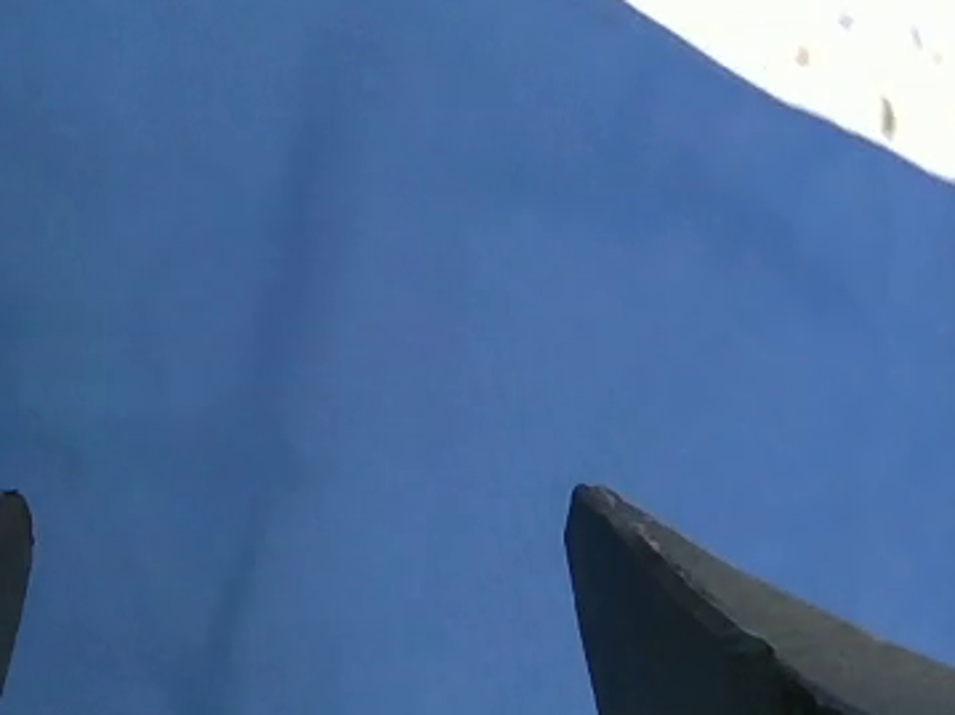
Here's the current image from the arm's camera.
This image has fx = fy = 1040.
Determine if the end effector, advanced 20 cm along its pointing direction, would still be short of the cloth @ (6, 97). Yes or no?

No.

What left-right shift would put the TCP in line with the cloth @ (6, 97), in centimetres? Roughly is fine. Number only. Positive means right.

-7

